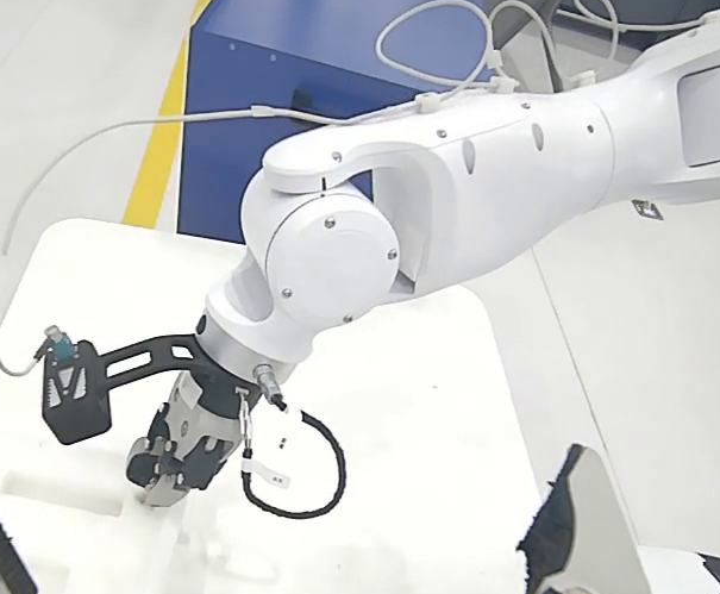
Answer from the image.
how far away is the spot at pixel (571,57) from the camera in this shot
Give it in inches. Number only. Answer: 157.3
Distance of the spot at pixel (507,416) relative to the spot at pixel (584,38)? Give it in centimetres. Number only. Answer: 430.7
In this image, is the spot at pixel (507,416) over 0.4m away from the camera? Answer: Yes.
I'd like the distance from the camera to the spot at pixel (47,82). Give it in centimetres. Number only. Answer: 210.4
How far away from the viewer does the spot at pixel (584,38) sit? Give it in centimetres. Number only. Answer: 437.9
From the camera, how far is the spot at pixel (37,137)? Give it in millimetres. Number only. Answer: 1862
